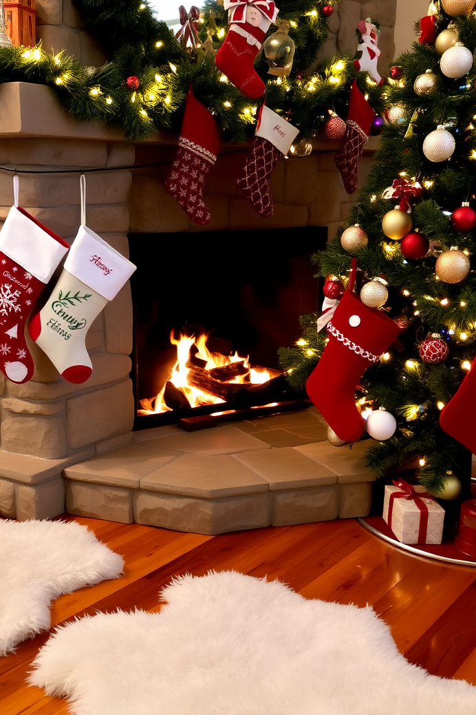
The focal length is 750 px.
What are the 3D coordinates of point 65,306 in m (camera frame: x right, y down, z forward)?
(-0.50, -0.15, 2.15)

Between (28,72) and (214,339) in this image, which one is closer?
(28,72)

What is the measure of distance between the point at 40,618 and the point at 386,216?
141cm

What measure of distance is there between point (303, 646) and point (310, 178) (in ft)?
6.14

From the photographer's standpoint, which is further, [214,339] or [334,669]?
[214,339]

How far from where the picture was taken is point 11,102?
1.99 m

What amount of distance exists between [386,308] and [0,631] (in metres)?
1.41

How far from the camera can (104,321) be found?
2459 millimetres

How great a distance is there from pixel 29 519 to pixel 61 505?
12 cm

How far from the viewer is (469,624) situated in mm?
1926

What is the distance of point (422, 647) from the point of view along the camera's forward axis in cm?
183

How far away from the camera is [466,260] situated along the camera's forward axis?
2.02 m

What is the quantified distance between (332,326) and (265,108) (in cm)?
76

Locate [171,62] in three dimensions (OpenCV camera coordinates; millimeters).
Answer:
(-214, -951, 2387)

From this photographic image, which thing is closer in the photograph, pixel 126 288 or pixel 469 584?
pixel 469 584

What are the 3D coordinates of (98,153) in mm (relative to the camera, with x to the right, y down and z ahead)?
(-436, -633, 2307)

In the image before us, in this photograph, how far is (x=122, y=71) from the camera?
222cm

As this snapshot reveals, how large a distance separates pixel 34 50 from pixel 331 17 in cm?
140

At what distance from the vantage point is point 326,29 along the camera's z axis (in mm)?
2767

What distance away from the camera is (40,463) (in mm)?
2376

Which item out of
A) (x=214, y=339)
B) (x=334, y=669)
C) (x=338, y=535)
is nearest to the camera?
(x=334, y=669)

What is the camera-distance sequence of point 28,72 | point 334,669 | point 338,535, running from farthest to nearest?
point 338,535, point 28,72, point 334,669

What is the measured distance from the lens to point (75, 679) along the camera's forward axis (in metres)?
1.63
